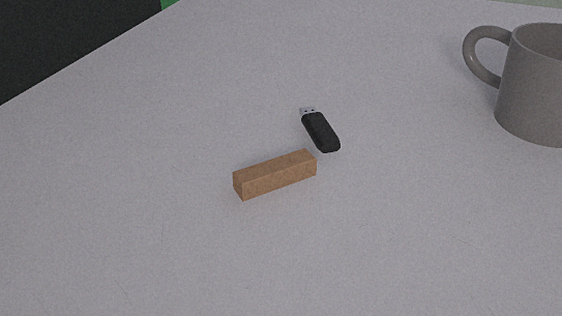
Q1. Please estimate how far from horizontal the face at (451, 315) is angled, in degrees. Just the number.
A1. 0

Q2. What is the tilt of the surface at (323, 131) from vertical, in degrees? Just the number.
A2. 90

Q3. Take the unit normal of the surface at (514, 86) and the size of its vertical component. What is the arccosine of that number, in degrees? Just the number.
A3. 87

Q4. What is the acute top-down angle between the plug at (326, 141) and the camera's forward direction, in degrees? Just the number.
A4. 16

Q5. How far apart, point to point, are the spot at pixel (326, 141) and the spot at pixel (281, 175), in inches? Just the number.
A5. 1.9

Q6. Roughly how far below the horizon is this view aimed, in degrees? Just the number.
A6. 38

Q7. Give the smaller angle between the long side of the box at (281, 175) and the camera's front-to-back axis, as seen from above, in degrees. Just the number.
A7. 62

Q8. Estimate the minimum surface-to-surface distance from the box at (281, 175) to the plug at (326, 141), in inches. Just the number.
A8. 0.6

